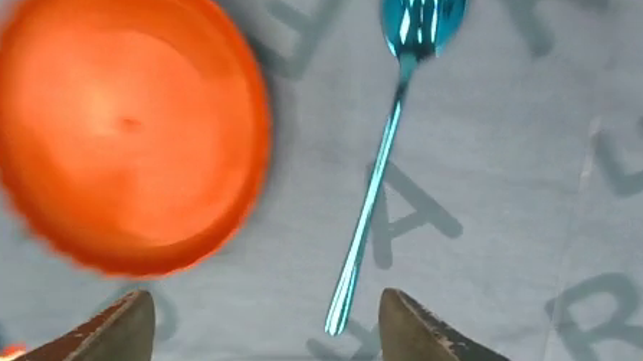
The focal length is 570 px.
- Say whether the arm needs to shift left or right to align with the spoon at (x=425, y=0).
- right
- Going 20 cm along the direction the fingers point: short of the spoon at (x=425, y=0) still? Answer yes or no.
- no
